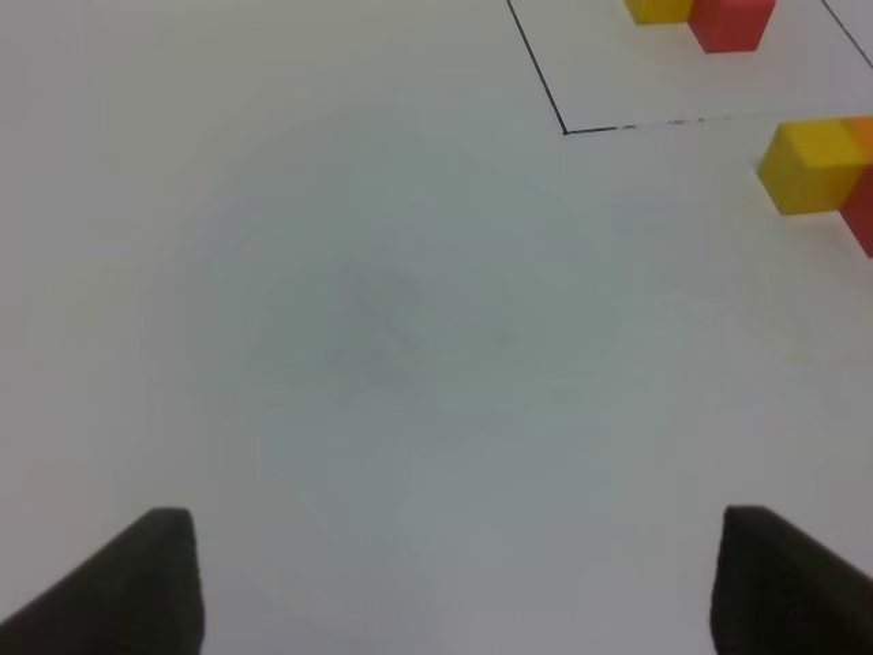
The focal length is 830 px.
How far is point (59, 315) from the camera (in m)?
0.441
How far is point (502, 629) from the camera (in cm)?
35.0
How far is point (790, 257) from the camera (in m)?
0.485
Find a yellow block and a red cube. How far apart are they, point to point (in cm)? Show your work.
Yellow block: at (813, 164), depth ≈ 47.8 cm
Red cube: at (726, 26), depth ≈ 59.2 cm
Gap in the image plane ≈ 11.9 cm
Depth gap = 59.2 - 47.8 = 11.4 cm
Distance = √(gap in the image plane² + depth gap²) = √(11.9² + 11.4²) = 16.5 cm
